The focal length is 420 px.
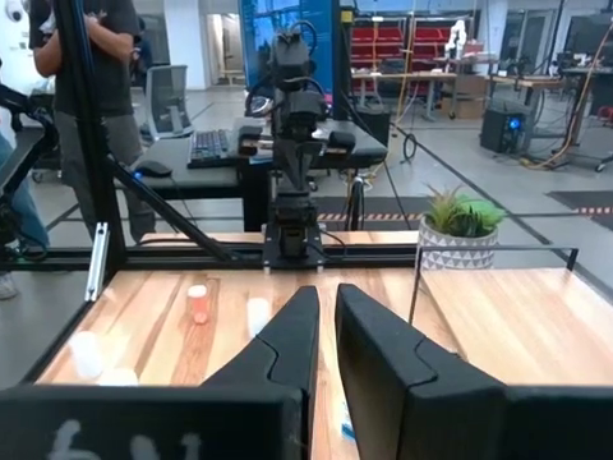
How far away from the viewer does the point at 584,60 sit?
4.149 meters

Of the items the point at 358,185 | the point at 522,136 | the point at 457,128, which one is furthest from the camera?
the point at 457,128

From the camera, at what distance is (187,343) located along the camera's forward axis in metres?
0.630

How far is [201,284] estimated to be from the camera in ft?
2.594

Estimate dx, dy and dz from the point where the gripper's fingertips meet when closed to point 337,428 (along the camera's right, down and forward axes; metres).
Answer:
(0.031, 0.218, 0.384)

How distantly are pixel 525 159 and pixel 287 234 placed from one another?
4313 millimetres

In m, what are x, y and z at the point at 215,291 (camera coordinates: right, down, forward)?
(-0.171, 0.115, 0.766)

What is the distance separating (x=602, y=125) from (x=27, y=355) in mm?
5938

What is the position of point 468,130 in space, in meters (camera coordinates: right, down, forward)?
(2.040, -1.254, 5.344)

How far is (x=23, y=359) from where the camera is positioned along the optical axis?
24.87 inches

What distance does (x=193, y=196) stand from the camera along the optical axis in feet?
3.377

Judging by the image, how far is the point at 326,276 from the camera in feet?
2.693

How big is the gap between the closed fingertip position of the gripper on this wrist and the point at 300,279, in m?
0.711

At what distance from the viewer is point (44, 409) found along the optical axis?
0.113ft

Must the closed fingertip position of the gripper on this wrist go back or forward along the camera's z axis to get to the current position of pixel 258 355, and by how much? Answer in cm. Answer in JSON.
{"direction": "back", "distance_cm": 4.2}

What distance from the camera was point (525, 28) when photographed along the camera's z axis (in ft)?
14.484

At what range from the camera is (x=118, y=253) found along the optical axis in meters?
0.819

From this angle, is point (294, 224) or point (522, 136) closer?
point (294, 224)

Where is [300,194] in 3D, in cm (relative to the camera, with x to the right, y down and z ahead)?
(-1.2, -6.7, 79.4)

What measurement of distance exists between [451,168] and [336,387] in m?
4.013

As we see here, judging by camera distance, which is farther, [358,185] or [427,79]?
[427,79]

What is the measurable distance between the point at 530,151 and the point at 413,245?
14.132ft

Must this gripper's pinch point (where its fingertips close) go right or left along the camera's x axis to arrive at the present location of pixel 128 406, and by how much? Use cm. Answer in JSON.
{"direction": "left", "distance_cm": 2.1}

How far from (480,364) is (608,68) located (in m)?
4.917

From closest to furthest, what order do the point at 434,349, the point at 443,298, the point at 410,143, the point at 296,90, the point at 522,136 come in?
the point at 434,349
the point at 443,298
the point at 296,90
the point at 522,136
the point at 410,143

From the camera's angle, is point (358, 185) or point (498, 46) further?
point (498, 46)

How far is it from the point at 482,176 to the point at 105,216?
3.803 m
